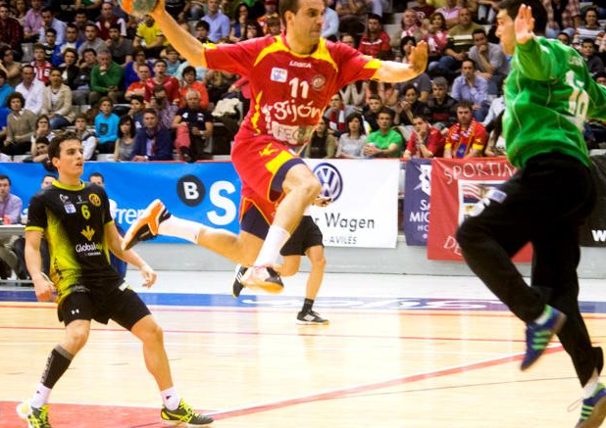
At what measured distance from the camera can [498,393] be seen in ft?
27.7

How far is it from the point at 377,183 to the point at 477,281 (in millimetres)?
2258

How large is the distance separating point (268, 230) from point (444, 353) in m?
2.95

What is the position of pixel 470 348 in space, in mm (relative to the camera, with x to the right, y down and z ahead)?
(1666, 1338, 10687)

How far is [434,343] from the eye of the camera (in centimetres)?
1104

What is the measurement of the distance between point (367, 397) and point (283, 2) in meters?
3.09

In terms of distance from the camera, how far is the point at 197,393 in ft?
28.5

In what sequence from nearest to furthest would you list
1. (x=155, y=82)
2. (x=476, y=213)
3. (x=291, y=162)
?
1. (x=476, y=213)
2. (x=291, y=162)
3. (x=155, y=82)

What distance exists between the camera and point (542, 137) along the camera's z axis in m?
5.86

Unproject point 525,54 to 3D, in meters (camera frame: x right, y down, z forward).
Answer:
(1.18, -0.85, 5.71)

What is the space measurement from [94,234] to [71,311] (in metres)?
0.58

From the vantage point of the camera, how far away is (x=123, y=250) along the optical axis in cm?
781

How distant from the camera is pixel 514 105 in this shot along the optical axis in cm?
599

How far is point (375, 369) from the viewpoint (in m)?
9.62

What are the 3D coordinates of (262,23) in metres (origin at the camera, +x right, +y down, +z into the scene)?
(-0.80, -3.72, 21.01)

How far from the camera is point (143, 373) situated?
9.69 metres

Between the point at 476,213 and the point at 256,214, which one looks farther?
the point at 256,214

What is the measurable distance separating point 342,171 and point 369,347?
22.4 ft

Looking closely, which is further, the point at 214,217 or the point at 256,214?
the point at 214,217

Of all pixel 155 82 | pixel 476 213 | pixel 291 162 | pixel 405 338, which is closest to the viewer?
pixel 476 213

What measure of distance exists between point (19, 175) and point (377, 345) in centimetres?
1004

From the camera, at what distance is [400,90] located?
19.1m
